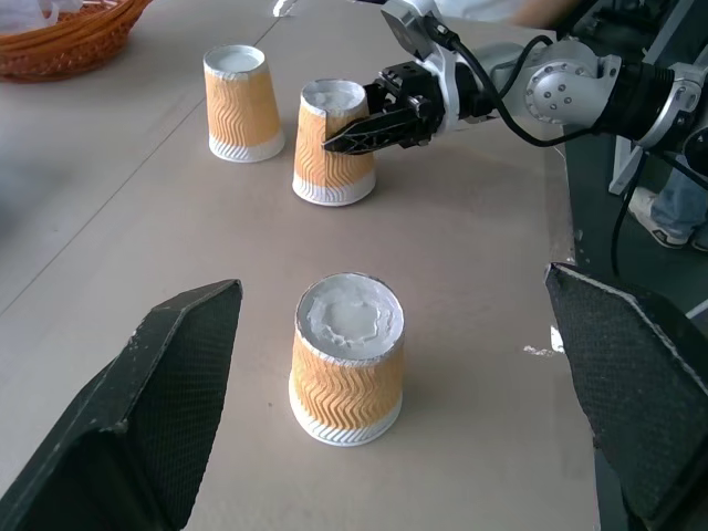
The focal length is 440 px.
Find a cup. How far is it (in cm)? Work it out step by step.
Position in the image: (241, 107)
Edge pixels: (240, 45), (248, 161)
Size in pixels = sqrt((248 - 240)^2 + (161 - 45)^2) = 116 px
Actual size ≈ 9.7 cm
Distance = focal length * actual size / size in pixels = 440 * 9.7 / 116 = 36.8 cm
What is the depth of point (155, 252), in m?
0.34
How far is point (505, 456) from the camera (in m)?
0.25
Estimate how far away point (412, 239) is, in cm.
35.5
